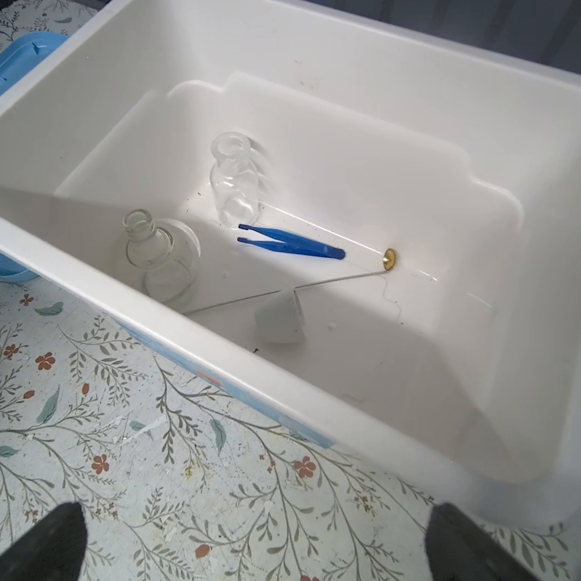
The white bin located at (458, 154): how do the jaws need to move on all three axes to get there? Use a full sentence.
The three-part move needed to put the fingertips on the white bin is 14.6 centimetres right, 6.7 centimetres up and 21.6 centimetres forward.

